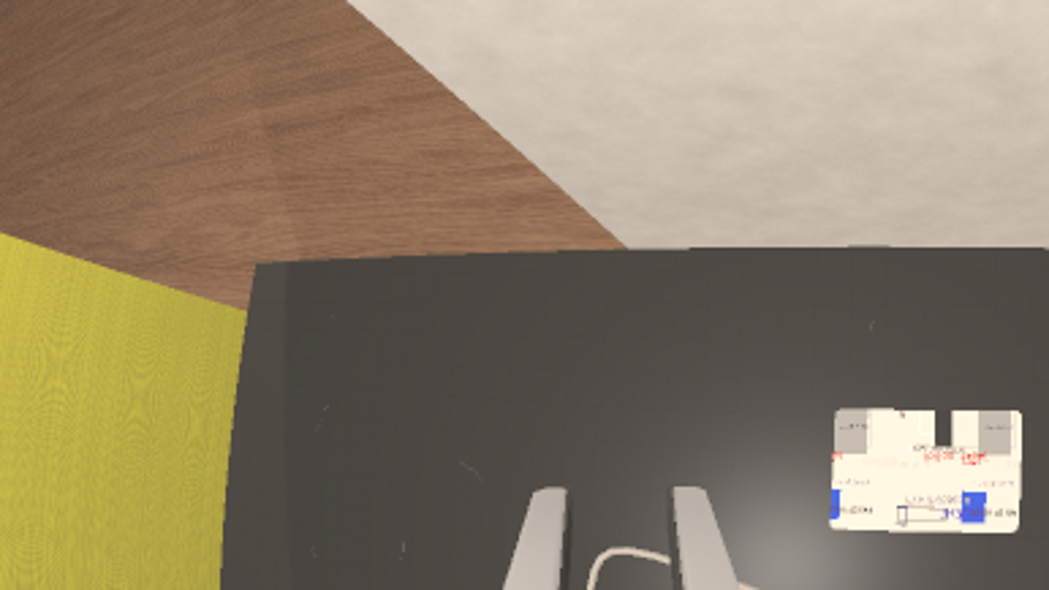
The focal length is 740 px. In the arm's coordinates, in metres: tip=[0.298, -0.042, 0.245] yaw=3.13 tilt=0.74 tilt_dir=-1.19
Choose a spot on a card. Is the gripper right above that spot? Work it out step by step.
Card: pixel (928, 471)
Where the gripper would land if lowered straight down: (784, 486)
Gap right in the image ≈ 0.066 m
Gap up in the image ≈ 0.003 m
Image right, in the arm's axes = (cos(yaw), sin(yaw)) = (cos(3.13), sin(3.13)) = (-1.000, 0.012)
Image up, in the arm's axes = (-sin(yaw), cos(yaw)) = (-0.012, -1.000)
Move = gap right · image right + gap up · image up = 0.066 · (-1.000, 0.012) + 0.003 · (-0.012, -1.000) = (-0.066, -0.002) m
New position = tip + move = (0.298, -0.042) + (-0.066, -0.002) = (0.232, -0.044) m
Length of the move = √((-0.066)² + (-0.002)²) = 0.066 m
Lined up (within 0.02 m)? 0.066 ≥ 0.02, so no
